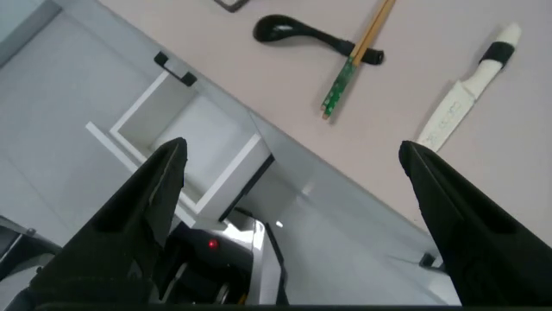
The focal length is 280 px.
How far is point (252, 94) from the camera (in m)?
0.37
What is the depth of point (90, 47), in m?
1.47
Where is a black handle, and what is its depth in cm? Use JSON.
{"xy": [277, 27], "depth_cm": 37.0}
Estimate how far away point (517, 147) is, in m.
0.32
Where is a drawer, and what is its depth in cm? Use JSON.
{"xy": [192, 112], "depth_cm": 84.0}
